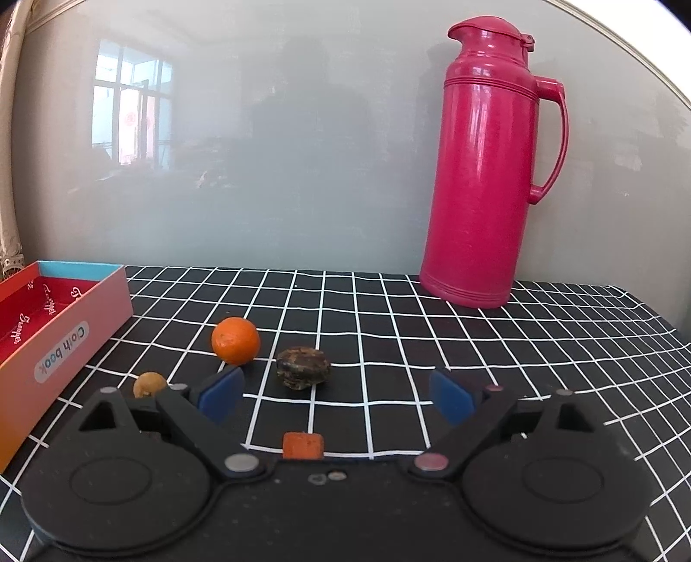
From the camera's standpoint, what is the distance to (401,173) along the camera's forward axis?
1.423 feet

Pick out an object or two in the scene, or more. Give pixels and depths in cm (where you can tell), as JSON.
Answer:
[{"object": "tall pink thermos", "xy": [483, 173], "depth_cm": 32.9}, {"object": "orange chunk", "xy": [302, 445], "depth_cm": 15.6}, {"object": "small tan fruit", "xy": [149, 384]}, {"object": "dark wrinkled fruit", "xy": [303, 367], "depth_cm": 22.2}]

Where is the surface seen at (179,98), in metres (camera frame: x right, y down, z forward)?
(-0.239, -0.293, 0.374)

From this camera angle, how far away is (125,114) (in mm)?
374

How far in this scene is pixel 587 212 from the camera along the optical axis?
1.475ft

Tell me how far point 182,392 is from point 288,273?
355 millimetres

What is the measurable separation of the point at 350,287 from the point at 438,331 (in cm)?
13.4

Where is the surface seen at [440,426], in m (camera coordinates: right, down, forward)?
(0.073, 0.094, 0.208)

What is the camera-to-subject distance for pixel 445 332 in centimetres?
32.7

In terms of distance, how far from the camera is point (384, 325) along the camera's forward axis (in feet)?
1.093

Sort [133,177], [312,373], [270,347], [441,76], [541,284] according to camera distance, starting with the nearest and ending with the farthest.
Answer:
[312,373], [270,347], [441,76], [133,177], [541,284]

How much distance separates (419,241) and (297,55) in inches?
13.18

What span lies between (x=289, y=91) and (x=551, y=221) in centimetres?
47.2

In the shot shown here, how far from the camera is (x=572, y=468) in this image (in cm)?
4.5

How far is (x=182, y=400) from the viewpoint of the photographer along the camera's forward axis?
0.258 feet

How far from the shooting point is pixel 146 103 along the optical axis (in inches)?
14.59

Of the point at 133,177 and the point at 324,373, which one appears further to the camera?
the point at 133,177

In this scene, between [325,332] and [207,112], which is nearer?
[325,332]
